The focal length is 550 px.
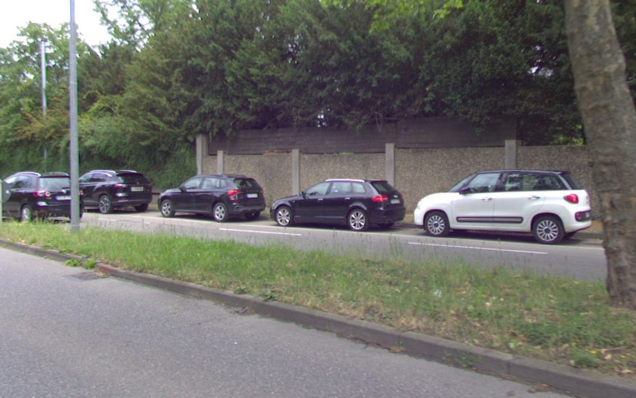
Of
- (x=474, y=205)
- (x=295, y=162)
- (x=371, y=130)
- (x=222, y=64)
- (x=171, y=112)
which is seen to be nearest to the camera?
(x=474, y=205)

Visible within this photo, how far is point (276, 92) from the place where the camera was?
20682 millimetres

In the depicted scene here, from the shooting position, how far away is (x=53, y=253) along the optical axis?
32.9ft

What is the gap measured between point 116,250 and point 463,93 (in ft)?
36.4

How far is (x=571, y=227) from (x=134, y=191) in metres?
16.0

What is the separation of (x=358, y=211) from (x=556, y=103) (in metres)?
6.22

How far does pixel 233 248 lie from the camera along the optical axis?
9094 mm

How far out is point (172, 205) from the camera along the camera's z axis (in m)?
19.5

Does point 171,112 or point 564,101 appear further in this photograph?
point 171,112

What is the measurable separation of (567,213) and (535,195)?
2.38 ft

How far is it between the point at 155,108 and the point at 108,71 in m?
4.37

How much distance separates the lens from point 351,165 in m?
19.2

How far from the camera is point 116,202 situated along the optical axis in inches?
827

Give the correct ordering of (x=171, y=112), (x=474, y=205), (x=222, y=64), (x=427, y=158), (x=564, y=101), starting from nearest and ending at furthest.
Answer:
(x=474, y=205), (x=564, y=101), (x=427, y=158), (x=222, y=64), (x=171, y=112)

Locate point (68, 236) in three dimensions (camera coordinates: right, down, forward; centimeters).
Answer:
(-492, 72, 1093)

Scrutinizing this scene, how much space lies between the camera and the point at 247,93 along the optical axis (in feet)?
68.3

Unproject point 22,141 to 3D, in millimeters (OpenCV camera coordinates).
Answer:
(-17411, -3308, 32260)

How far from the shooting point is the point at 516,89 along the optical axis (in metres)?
15.5

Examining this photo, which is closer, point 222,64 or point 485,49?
point 485,49

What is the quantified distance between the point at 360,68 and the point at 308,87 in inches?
123

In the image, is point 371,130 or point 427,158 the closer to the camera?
point 427,158

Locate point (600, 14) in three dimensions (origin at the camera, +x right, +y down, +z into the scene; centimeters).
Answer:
(239, -152, 454)

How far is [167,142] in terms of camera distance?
79.1ft
